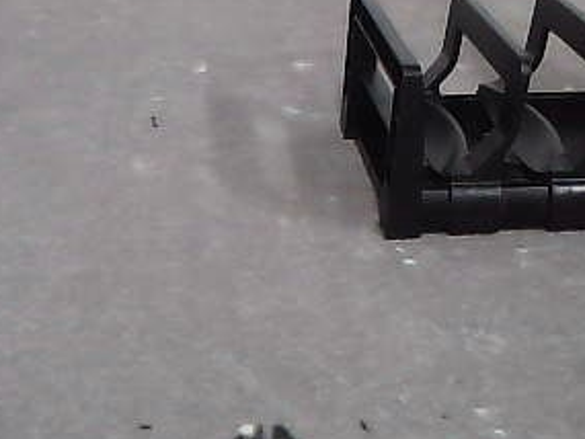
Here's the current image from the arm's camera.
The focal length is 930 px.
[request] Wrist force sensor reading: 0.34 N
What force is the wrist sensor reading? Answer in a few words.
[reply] 0.34 N
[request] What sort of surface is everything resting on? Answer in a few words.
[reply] A flat, speckled grey surface
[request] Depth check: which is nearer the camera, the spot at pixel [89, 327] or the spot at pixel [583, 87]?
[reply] The spot at pixel [89, 327].
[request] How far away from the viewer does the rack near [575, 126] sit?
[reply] 51.0 cm.
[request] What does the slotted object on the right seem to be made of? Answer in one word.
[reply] Plastic
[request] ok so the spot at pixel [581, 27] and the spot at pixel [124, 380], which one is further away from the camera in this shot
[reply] The spot at pixel [581, 27].
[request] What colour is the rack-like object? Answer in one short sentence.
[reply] The rack-like object is black.
